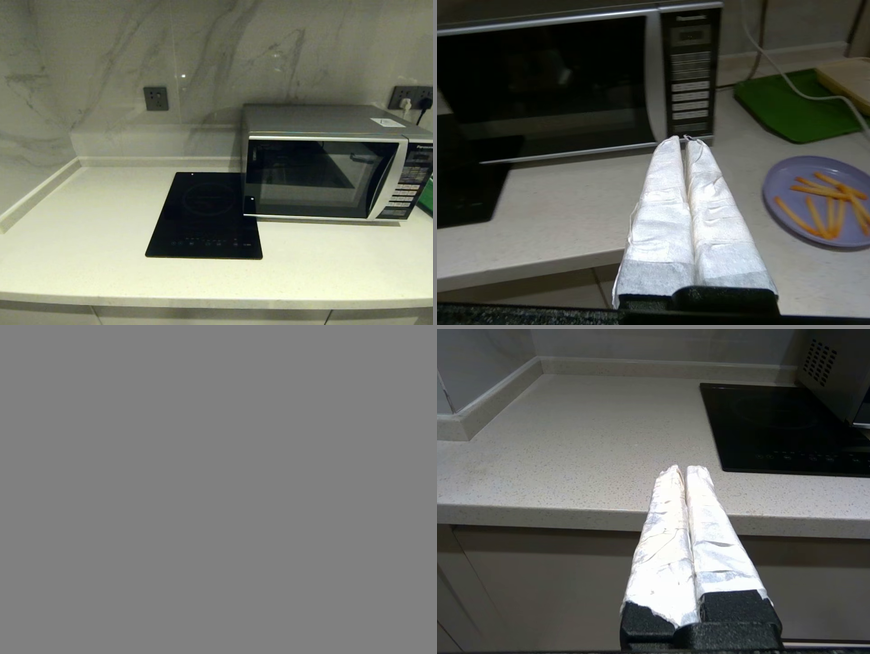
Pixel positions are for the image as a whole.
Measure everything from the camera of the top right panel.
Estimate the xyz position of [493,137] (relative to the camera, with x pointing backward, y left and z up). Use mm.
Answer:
(-550, 302, 47)

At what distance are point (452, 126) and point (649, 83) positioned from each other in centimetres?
57.4

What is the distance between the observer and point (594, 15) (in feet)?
1.445

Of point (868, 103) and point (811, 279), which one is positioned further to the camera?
point (868, 103)

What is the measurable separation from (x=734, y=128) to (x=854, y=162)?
246 mm

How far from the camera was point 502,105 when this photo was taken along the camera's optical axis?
51.1cm

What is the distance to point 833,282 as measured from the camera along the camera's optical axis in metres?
0.396

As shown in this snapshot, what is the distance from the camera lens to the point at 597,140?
1.891ft

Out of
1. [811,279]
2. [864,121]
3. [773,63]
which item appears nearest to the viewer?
[811,279]

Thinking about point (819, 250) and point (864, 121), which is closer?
point (819, 250)

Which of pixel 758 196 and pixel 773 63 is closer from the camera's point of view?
pixel 758 196

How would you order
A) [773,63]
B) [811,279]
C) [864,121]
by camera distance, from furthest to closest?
[773,63]
[864,121]
[811,279]

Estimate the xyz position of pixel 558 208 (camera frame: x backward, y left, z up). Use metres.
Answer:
(-0.522, 0.170, -0.083)

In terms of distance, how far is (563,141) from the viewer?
1.869 feet

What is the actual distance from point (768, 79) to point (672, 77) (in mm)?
448

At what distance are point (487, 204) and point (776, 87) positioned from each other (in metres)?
0.749

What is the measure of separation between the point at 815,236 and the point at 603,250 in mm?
322

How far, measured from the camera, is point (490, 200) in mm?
537

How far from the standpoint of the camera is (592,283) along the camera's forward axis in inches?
20.03

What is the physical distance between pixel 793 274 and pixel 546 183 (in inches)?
17.93

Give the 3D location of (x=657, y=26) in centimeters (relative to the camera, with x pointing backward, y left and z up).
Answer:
(-45.3, -0.7, 21.1)

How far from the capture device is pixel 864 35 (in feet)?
3.057

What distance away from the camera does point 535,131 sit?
1.807 ft
